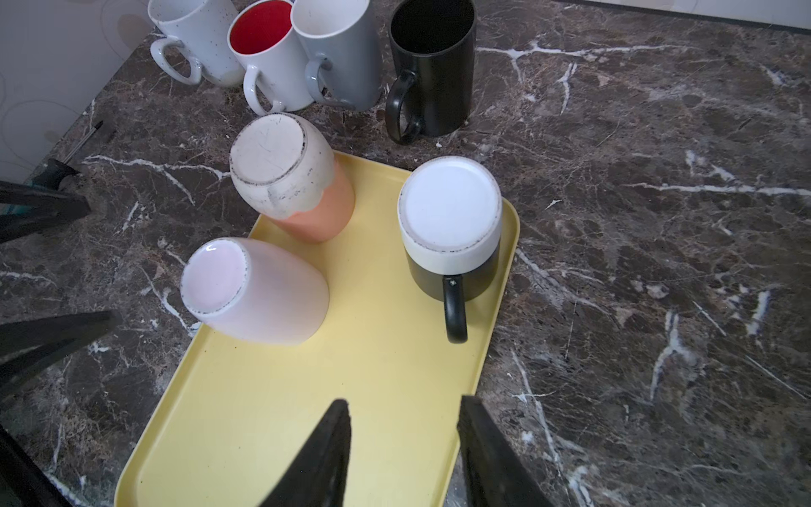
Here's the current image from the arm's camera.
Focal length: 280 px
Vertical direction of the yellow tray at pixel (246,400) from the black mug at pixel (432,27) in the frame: down
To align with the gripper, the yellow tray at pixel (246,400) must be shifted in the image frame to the right.
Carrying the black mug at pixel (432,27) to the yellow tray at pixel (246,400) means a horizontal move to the left in the frame.
